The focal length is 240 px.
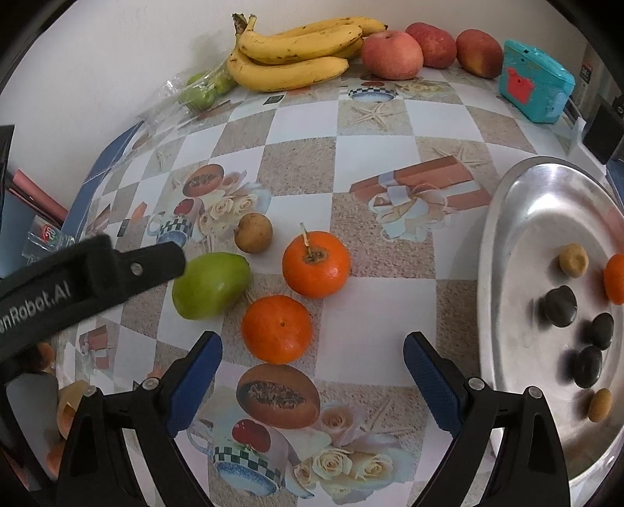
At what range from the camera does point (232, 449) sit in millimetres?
116

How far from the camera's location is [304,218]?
16.2cm

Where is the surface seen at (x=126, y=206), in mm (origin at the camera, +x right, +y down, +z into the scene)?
(-250, -84, 245)

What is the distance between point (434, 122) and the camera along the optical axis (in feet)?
0.535

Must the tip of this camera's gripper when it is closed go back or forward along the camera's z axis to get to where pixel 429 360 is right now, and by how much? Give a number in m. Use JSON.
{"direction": "back", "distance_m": 0.045}

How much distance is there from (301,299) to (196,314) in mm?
65

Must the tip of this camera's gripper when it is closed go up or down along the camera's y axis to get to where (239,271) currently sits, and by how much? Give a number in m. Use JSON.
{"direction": "up", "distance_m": 0.035}

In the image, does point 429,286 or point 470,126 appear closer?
point 429,286

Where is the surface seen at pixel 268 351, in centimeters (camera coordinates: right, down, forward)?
(-2.1, 4.1, 11.1)

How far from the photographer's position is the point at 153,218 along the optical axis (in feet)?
0.701

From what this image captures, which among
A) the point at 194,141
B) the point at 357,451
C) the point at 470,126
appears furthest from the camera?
the point at 194,141

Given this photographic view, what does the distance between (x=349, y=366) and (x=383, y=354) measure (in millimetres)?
20

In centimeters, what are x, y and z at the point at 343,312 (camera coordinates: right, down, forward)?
(1.9, 2.5, 13.4)

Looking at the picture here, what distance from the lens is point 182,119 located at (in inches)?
11.56

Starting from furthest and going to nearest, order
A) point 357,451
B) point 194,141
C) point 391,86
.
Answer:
point 194,141
point 391,86
point 357,451

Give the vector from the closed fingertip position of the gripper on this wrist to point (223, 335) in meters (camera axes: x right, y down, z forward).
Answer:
(-0.059, 0.008, 0.018)

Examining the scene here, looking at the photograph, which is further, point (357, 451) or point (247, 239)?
point (247, 239)

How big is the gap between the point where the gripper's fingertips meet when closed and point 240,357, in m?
0.050

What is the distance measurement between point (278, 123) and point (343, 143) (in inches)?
3.09

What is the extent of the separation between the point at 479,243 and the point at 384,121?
132 millimetres

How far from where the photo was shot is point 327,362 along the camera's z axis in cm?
12.6

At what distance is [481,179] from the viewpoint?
13.6 centimetres

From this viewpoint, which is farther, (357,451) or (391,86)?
(391,86)

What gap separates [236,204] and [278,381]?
13.6 cm

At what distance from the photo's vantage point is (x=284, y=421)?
118 mm

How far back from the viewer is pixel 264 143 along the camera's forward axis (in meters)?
0.200

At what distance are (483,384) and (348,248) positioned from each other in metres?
0.108
